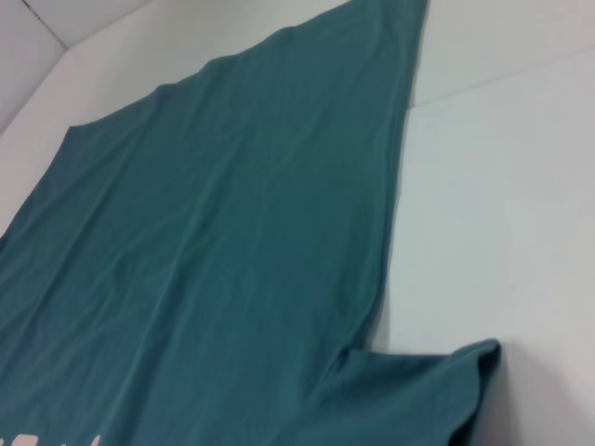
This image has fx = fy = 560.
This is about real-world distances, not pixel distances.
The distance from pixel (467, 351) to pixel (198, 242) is 250 millimeters.
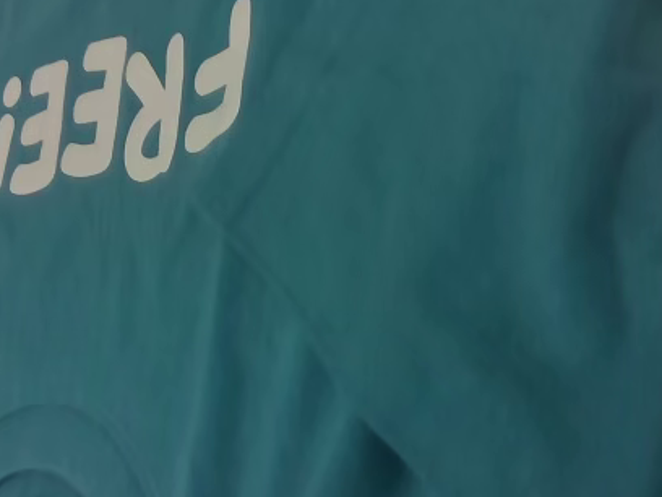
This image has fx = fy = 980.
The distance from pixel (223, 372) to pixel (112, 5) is 173 millimeters.
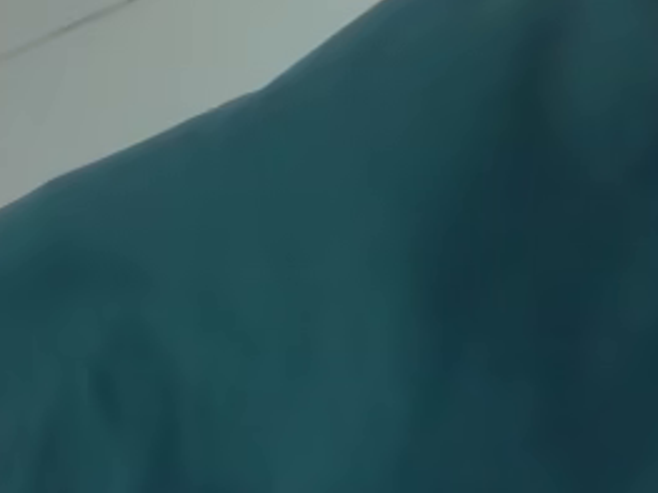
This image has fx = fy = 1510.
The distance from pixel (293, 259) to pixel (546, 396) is 75 millimeters.
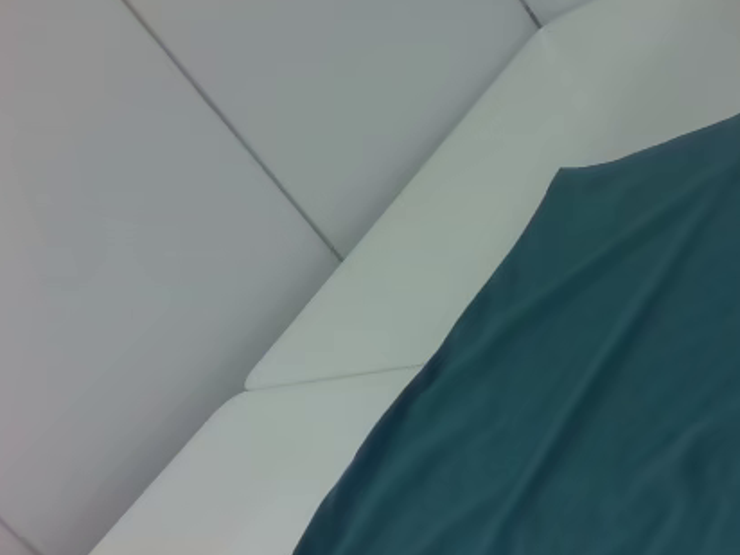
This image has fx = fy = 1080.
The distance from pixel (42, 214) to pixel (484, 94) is 496 millimeters.
